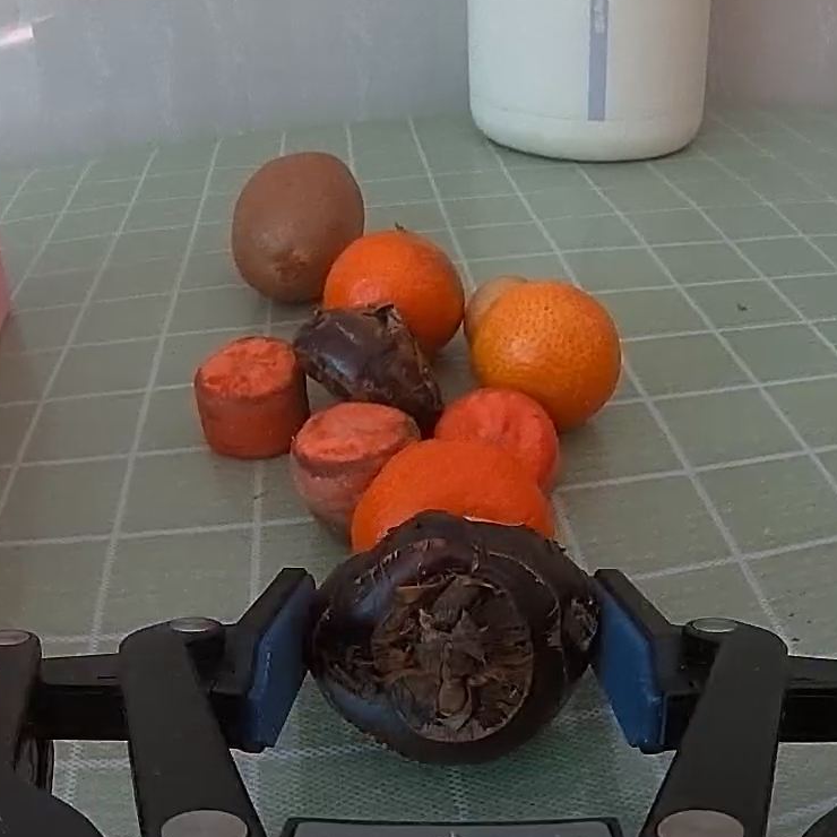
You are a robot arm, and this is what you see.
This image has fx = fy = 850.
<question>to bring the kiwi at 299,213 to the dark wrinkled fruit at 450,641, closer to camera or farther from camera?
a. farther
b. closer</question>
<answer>b</answer>
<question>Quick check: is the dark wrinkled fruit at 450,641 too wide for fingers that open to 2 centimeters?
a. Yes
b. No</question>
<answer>a</answer>
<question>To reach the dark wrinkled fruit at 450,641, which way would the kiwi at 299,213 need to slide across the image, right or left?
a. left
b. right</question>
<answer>b</answer>
